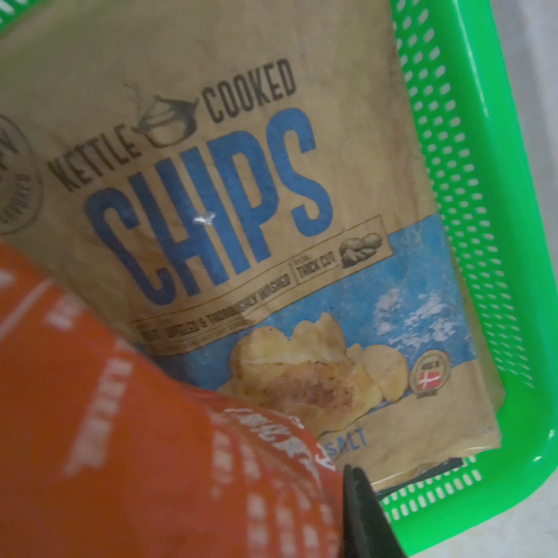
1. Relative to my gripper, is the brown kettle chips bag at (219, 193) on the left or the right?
left
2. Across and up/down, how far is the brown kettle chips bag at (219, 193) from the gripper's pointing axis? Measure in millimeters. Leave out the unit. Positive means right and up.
[-48, 64]
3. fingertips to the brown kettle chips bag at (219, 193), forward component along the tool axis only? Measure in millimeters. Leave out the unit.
83
